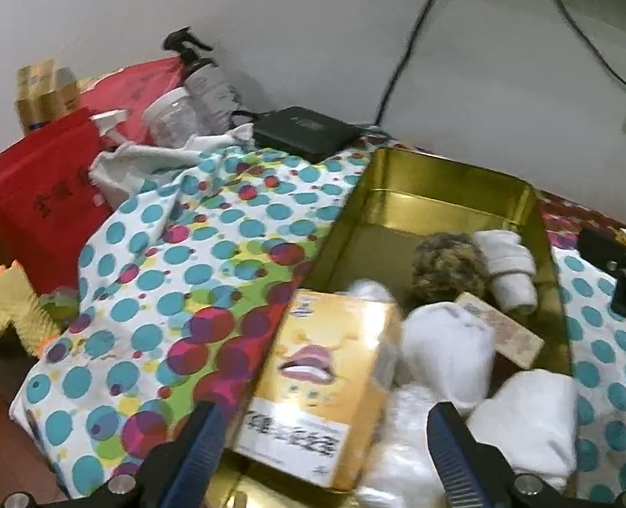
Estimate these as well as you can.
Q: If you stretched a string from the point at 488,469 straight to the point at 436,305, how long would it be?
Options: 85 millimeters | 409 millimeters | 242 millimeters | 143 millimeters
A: 143 millimeters
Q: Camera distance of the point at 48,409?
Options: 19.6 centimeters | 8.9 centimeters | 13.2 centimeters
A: 19.6 centimeters
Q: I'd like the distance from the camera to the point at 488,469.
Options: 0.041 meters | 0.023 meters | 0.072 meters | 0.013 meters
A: 0.072 meters
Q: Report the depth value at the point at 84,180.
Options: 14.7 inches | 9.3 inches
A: 14.7 inches
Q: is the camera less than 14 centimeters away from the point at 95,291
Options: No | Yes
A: No
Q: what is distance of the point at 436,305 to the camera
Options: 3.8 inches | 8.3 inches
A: 8.3 inches
